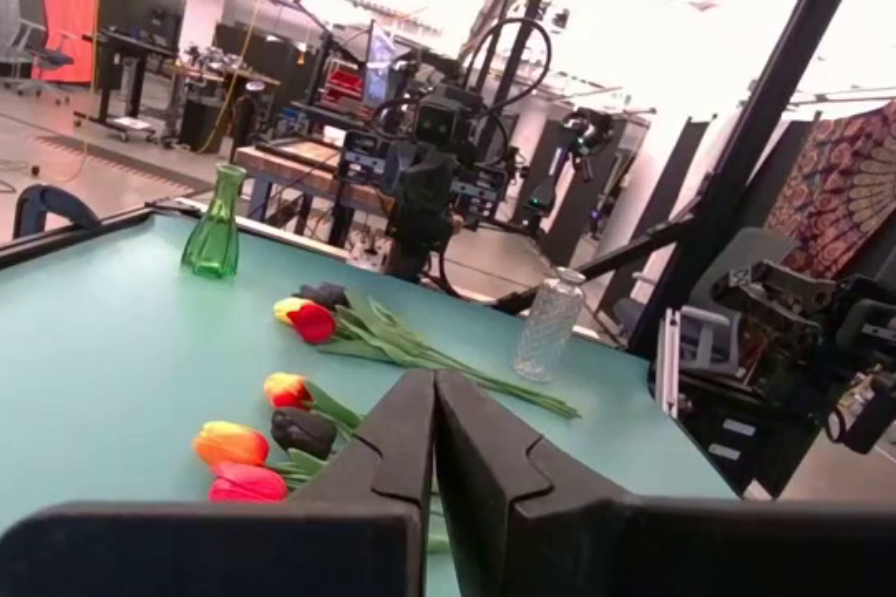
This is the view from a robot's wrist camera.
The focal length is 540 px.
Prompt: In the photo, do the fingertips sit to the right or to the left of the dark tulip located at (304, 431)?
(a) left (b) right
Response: (b) right

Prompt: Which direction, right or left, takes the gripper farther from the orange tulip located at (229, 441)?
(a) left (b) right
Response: (b) right

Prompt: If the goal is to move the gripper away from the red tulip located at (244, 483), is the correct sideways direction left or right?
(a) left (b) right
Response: (b) right

